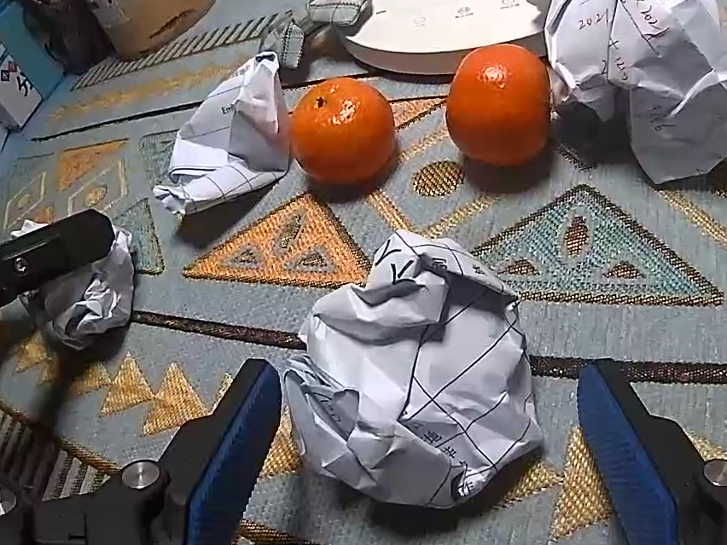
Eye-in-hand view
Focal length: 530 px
0.6 inches of clearance, enough for the tangerine located at (502,94)? -> Nope.
What's the z-distance of the tangerine located at (502,94) from the camera? -> 5.9 inches or so.
